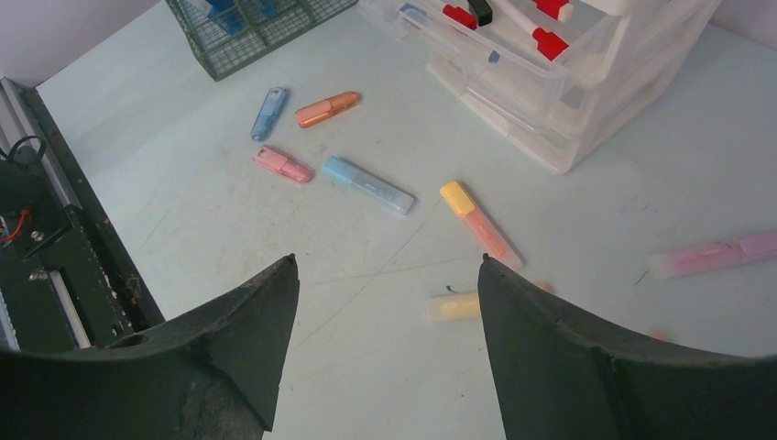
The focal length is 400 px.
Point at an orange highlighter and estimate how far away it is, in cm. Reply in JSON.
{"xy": [314, 114], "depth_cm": 50.8}
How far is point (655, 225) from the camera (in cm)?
38.3
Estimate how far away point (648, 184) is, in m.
0.401
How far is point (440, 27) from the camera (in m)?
0.344
